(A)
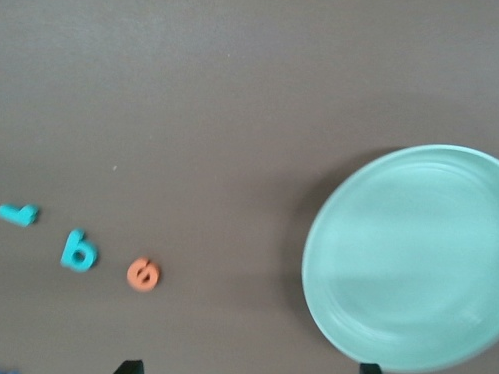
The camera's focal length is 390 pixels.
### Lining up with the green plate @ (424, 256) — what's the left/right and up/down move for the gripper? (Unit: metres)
You point straight at the green plate @ (424, 256) after moving 0.137 metres right and 0.019 metres up.

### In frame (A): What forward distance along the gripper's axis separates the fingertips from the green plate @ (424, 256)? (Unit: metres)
Moving straight along its axis, the tool tip reaches the level of the green plate @ (424, 256) after 0.171 metres.

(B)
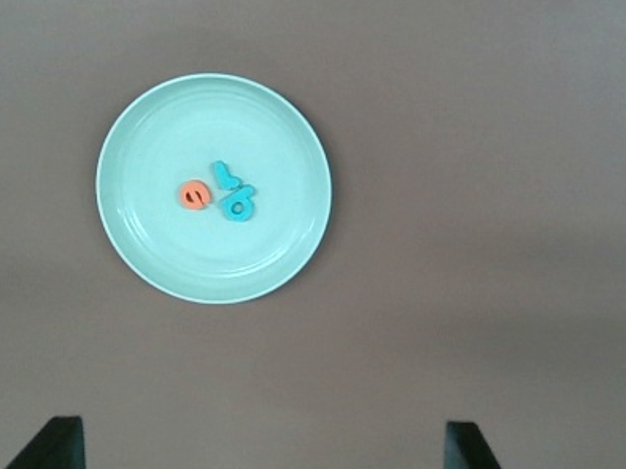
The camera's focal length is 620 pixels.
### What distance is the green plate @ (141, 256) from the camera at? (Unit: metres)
The estimated depth of the green plate @ (141, 256) from the camera is 0.541 metres.

